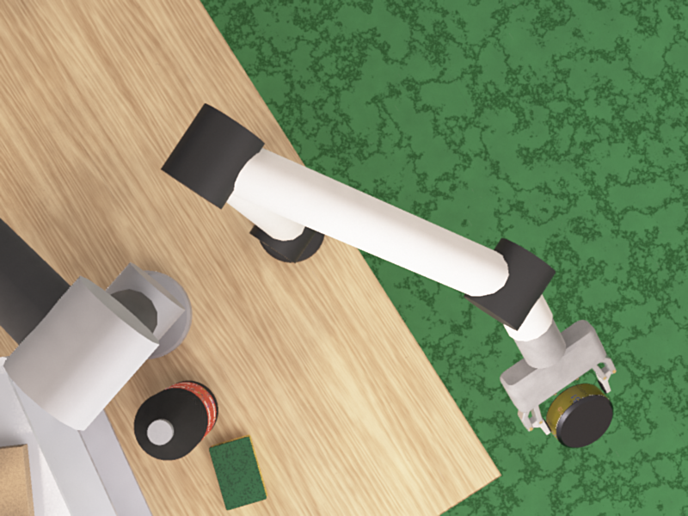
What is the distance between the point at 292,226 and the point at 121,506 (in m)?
0.518

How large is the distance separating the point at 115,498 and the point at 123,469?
4.2 centimetres

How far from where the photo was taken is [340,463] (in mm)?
1823

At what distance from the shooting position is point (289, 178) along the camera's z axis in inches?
51.13

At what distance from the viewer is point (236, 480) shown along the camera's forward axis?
1.791m

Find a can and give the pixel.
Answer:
(580,415)

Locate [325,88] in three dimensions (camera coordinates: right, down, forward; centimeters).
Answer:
(-4.1, -38.0, 277.8)

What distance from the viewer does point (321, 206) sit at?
1317 mm

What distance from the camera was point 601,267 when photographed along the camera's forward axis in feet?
9.092

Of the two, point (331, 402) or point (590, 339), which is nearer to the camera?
point (590, 339)

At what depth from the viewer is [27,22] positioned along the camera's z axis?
184.1 centimetres

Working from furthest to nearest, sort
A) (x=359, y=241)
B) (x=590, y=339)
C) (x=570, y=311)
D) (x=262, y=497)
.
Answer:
(x=570, y=311), (x=262, y=497), (x=590, y=339), (x=359, y=241)

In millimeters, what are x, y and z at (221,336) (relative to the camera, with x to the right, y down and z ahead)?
(-180, 116, 1828)

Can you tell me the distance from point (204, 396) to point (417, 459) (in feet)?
1.101

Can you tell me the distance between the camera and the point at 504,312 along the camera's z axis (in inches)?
56.00

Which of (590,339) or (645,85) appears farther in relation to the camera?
(645,85)

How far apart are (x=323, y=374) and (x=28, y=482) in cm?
55.3

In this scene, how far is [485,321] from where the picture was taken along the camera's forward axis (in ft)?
9.067
